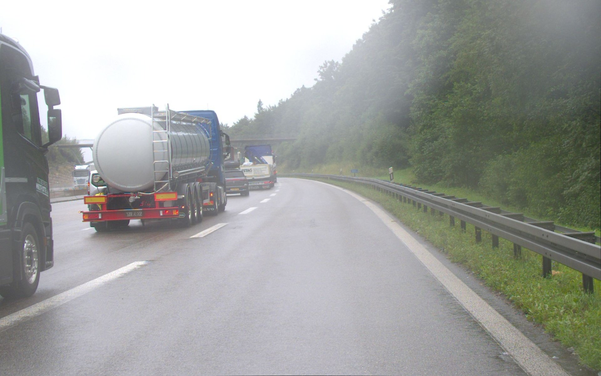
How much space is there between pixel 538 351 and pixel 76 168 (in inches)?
767

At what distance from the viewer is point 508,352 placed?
880 cm

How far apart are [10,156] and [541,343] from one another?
6.16 metres

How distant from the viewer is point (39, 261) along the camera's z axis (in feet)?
42.7

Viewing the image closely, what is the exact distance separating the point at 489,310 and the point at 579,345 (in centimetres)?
263

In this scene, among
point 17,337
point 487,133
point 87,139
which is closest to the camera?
point 17,337

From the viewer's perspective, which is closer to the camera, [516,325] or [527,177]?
[516,325]

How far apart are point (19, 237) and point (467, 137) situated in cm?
4791

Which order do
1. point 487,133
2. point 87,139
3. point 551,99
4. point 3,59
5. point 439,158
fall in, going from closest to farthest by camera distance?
point 3,59, point 87,139, point 551,99, point 487,133, point 439,158

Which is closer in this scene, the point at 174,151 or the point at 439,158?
the point at 174,151

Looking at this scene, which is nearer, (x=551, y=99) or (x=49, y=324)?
(x=49, y=324)

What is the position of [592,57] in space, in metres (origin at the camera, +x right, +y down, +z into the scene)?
(8.08, -3.45, 29.55)

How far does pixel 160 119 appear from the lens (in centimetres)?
2709

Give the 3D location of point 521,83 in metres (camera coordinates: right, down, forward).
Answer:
(8.10, -3.64, 39.05)

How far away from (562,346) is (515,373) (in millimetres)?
1260

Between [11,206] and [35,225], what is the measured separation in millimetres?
1021

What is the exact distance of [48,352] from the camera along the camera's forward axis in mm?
8895

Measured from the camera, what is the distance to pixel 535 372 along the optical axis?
7.87 metres

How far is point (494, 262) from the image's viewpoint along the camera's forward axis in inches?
574

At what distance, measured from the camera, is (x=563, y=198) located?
34.9 metres

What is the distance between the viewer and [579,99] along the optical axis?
35513mm

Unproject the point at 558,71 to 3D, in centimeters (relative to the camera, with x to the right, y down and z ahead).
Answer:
(859, -370, 3539)

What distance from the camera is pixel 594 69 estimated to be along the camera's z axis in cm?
3291
